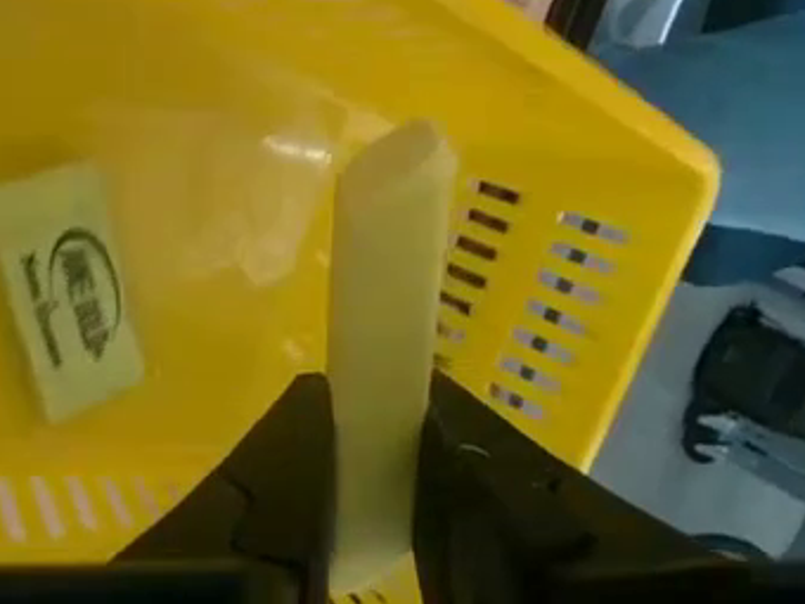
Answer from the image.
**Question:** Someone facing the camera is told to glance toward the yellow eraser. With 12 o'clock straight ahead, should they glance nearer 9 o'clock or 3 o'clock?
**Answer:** 3 o'clock

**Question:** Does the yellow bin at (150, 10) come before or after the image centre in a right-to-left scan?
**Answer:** after

